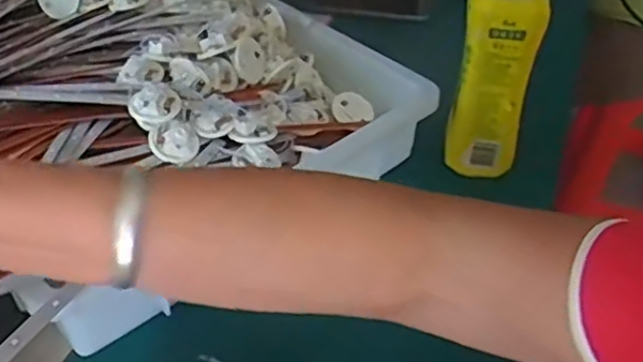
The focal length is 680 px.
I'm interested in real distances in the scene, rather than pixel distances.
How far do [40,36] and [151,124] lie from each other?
19.7cm

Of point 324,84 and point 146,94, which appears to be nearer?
point 146,94

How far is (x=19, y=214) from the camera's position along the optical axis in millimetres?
289

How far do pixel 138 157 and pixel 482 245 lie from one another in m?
0.30

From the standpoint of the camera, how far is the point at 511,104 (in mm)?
580

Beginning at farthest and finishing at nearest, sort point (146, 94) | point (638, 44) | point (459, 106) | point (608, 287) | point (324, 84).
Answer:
point (638, 44), point (324, 84), point (459, 106), point (146, 94), point (608, 287)

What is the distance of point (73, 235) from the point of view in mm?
301

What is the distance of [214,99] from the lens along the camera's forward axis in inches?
21.76

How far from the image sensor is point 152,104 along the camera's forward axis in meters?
0.52

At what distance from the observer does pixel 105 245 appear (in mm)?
307

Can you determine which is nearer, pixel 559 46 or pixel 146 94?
pixel 146 94

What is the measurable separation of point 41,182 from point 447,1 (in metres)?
0.73

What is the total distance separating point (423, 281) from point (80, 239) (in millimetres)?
159

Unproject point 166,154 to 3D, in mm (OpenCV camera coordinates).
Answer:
(-120, -20, 528)

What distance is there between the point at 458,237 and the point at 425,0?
0.65m

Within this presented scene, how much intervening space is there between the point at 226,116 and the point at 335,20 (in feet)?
1.23

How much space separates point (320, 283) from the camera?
333 millimetres

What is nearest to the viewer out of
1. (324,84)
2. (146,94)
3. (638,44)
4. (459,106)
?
(146,94)

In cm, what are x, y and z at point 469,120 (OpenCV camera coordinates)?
(13.0, -5.3, 59.6)

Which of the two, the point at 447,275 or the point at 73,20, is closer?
the point at 447,275

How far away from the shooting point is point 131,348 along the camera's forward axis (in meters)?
0.47

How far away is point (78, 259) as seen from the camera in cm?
30.7

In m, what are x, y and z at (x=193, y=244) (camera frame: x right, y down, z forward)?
(-0.059, 0.029, 0.314)
